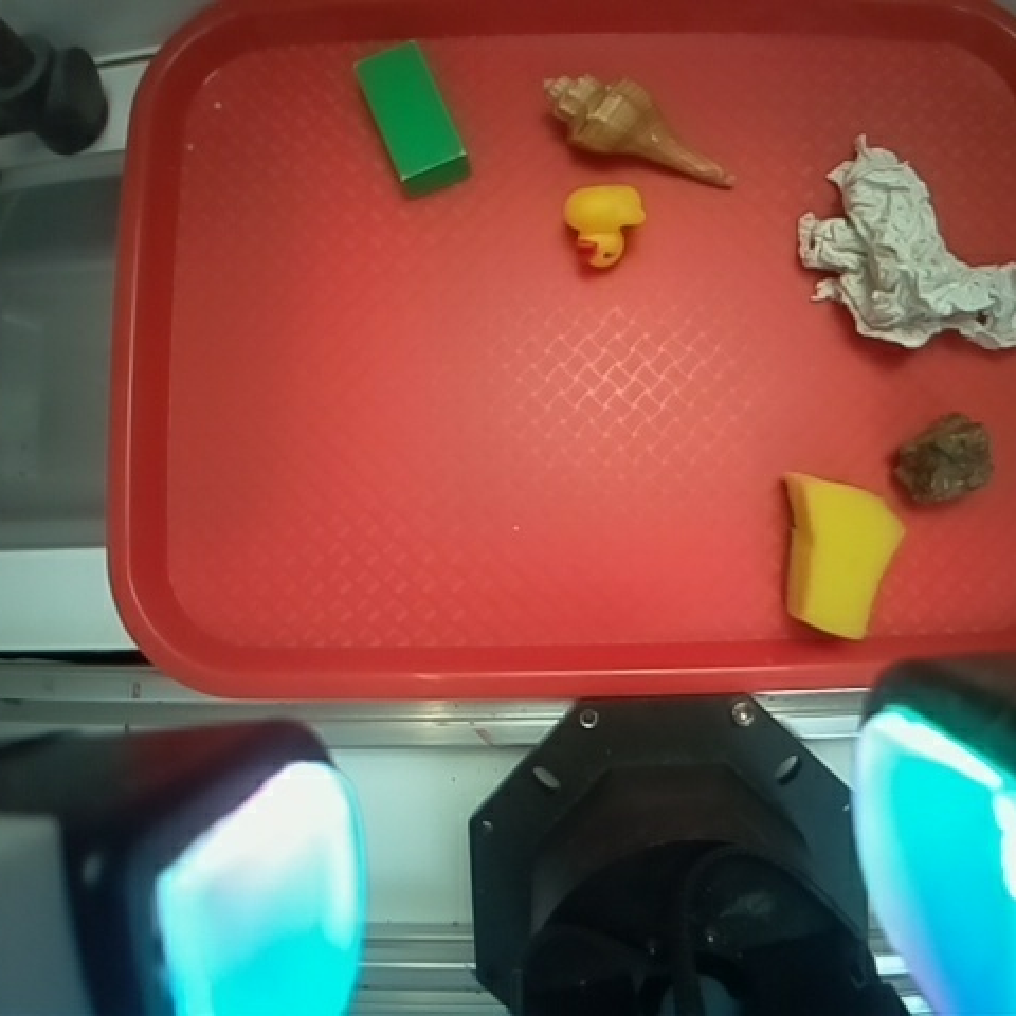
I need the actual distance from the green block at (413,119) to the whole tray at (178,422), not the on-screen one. approximately 6.2 in
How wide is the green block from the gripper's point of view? approximately 1.2 in
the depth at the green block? approximately 11.1 in
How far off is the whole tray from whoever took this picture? approximately 11.0 in
